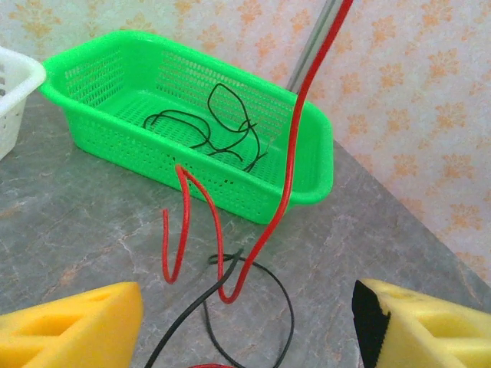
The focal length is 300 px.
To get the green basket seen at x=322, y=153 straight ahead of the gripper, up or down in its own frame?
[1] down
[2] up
[1]
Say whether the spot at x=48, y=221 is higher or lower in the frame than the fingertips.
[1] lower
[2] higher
[2]
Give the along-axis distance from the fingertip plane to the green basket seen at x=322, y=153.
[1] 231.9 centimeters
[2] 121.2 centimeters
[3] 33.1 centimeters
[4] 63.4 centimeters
[3]
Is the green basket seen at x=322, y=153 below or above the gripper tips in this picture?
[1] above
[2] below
[1]
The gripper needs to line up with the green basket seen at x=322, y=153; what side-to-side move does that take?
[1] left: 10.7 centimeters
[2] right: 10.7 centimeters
[2]
